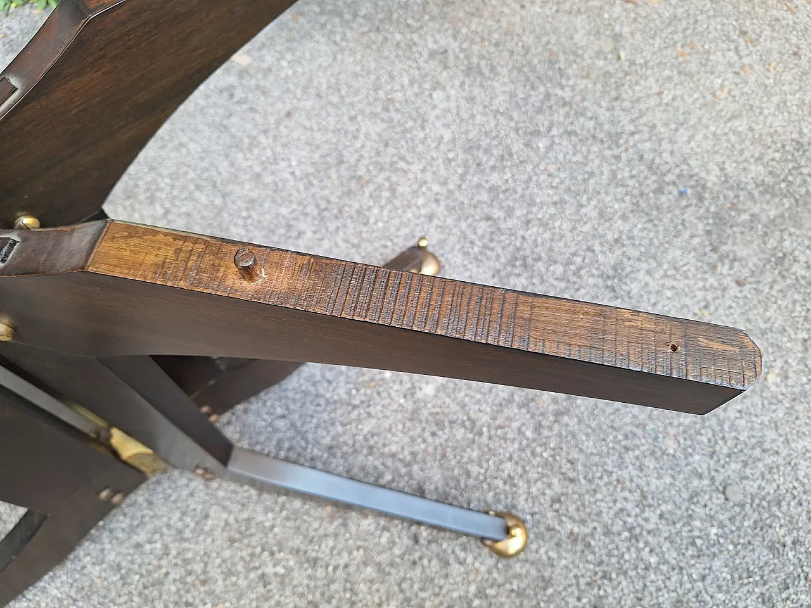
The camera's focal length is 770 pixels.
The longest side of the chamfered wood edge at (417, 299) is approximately 26.6 centimetres.
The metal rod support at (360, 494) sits 56.9 centimetres from the camera.
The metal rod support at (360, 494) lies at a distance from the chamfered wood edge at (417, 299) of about 30.0 centimetres.
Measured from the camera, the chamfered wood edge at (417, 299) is 30.7 centimetres away.
